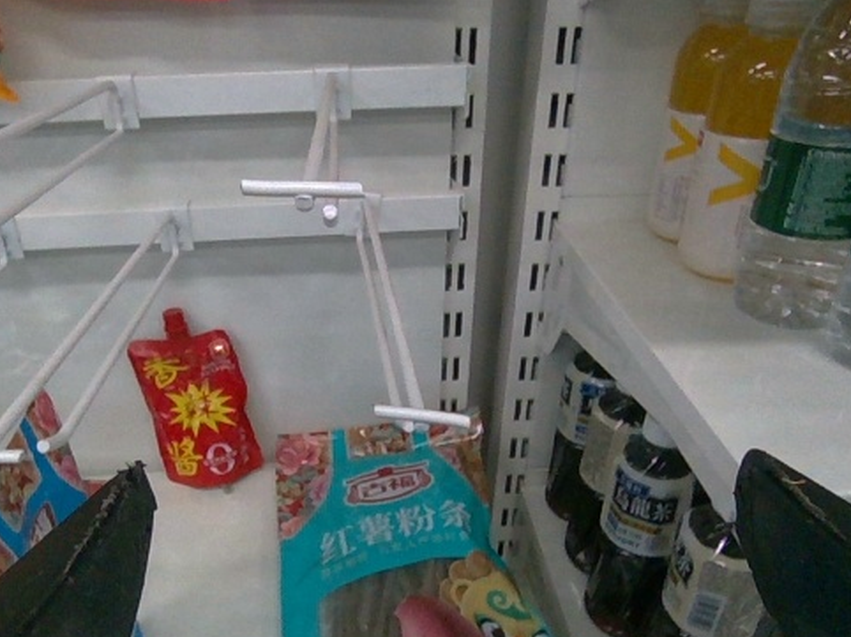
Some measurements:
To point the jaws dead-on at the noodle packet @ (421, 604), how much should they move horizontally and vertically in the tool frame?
right by 2.2 cm and down by 33.6 cm
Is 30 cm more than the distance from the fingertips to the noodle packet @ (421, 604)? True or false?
false
